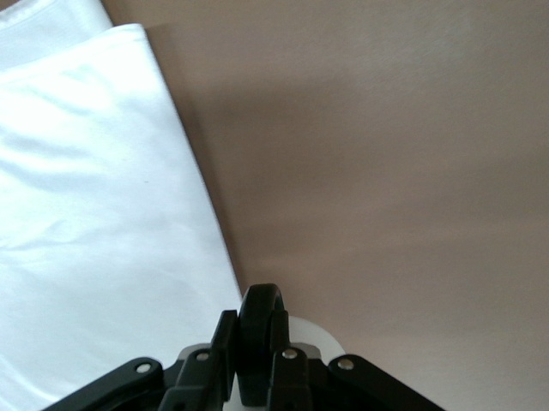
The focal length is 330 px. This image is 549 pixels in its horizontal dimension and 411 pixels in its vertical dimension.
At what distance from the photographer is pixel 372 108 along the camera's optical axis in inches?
9.38

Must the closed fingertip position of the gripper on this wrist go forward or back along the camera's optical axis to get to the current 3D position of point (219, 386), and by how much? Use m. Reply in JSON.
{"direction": "back", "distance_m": 0.052}

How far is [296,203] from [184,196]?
0.09 m

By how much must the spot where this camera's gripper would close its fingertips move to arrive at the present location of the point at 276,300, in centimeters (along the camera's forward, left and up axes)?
(0.7, -1.1, 1.1)

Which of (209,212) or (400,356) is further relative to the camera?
(400,356)

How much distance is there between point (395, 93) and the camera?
0.766 ft

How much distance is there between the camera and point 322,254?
0.28 m

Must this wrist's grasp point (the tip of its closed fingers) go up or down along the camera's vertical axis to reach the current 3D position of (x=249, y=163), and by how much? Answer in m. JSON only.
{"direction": "up", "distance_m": 0.094}

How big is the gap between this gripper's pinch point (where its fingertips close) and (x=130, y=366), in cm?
6.7

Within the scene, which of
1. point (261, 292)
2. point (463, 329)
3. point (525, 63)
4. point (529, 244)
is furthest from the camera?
point (463, 329)

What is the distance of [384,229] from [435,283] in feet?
0.22

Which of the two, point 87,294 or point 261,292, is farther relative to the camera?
point 87,294

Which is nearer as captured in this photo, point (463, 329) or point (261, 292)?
point (261, 292)

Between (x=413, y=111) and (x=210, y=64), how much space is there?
0.492 ft

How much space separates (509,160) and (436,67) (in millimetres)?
88

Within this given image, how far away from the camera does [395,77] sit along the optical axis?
0.755 feet

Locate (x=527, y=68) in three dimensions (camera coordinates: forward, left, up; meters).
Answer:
(0.220, -0.168, 0.093)

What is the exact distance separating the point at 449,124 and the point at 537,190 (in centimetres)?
8.6

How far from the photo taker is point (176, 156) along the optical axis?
0.26m

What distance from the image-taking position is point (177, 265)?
298 millimetres

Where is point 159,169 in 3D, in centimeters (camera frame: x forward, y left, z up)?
(26.8, 9.4, 3.1)

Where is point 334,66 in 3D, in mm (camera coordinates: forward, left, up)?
(232, -41, 99)

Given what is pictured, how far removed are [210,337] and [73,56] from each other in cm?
26.6

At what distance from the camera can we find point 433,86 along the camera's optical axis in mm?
229

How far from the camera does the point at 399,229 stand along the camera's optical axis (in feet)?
0.88

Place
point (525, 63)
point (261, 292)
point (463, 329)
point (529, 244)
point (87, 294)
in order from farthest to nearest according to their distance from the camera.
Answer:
point (87, 294), point (463, 329), point (529, 244), point (525, 63), point (261, 292)

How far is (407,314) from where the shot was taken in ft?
0.96
